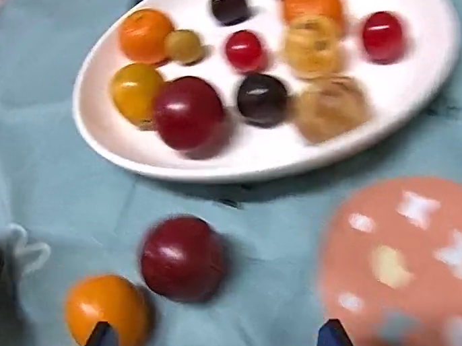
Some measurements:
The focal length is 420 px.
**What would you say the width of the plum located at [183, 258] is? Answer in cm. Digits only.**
3.9

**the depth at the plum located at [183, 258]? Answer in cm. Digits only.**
17.1

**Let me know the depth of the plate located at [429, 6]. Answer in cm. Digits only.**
21.1

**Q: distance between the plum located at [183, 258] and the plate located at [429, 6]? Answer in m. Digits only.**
0.215

